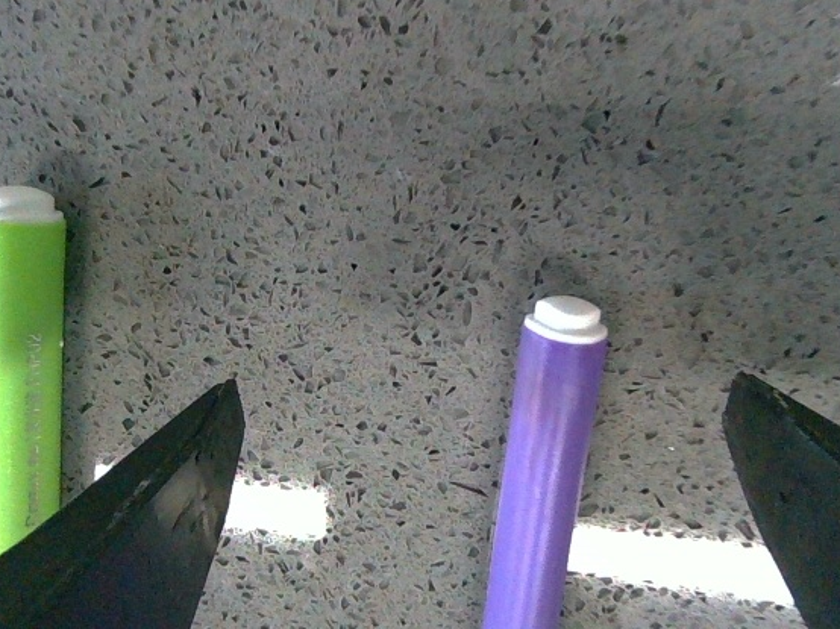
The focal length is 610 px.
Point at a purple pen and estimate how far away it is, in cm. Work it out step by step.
Pixel: (546, 479)
Edge pixels: (505, 459), (585, 470)
Size in the image = sqrt((585 - 505)^2 + (470 - 459)^2) = 81 px
Actual size ≈ 1.5 cm
Distance from the camera = focal length * actual size / size in the image = 610 * 1.5 / 81 = 11.3 cm
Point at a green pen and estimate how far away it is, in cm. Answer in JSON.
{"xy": [18, 387], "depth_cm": 12.7}
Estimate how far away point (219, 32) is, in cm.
11.7
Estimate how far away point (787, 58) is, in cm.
10.4
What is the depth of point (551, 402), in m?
0.109
